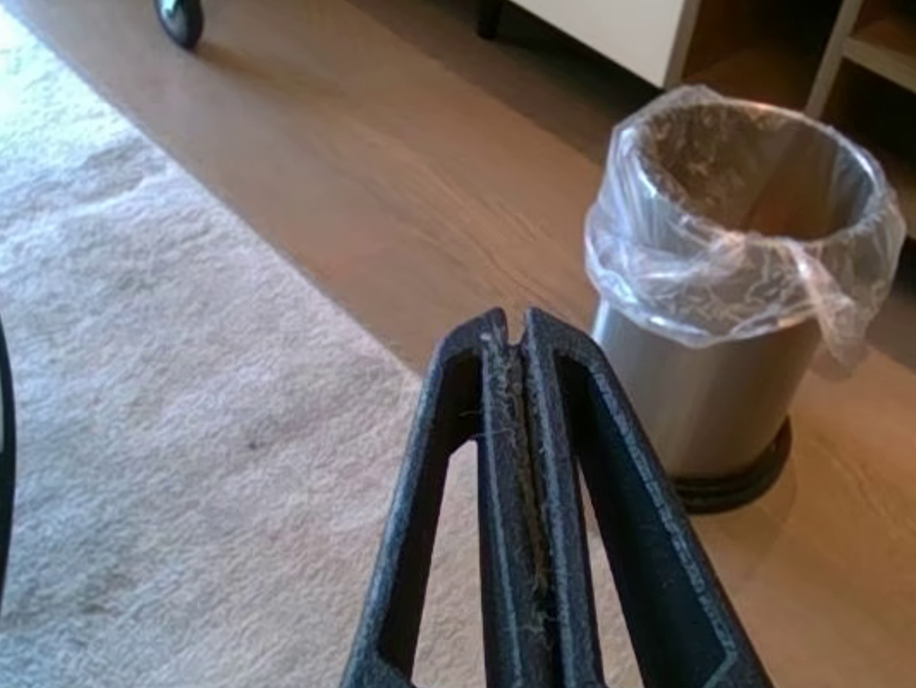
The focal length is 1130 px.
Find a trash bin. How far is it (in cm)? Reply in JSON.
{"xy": [781, 260], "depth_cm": 79.3}
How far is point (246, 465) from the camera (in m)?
1.038
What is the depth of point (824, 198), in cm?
94.5
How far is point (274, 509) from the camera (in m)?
1.006
